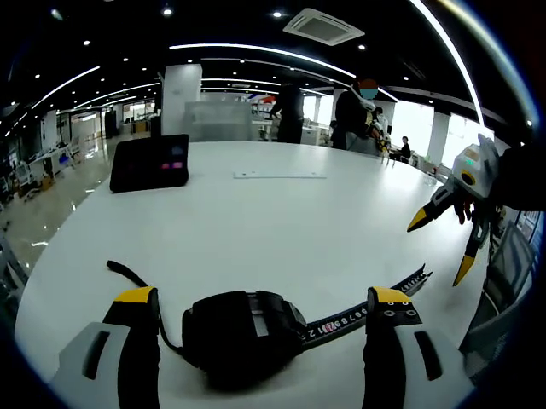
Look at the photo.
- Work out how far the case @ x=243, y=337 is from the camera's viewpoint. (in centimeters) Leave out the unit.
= 7.4
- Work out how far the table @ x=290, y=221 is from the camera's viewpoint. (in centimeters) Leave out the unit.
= 33.5
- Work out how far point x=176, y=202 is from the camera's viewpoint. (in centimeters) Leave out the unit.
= 35.6
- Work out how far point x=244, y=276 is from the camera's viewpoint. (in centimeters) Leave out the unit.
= 21.5
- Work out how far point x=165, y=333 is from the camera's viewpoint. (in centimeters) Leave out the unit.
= 12.8
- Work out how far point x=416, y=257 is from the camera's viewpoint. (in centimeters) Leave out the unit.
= 25.8
